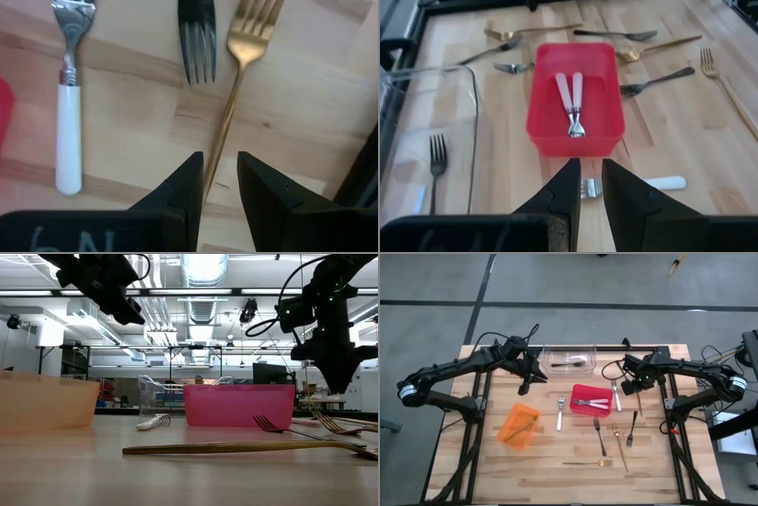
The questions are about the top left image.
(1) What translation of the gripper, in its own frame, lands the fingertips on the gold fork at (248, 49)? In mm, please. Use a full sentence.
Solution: From the current fingertip position, the gold fork at (248, 49) is reached by moving 19 mm to the right, 49 mm up and 68 mm forward.
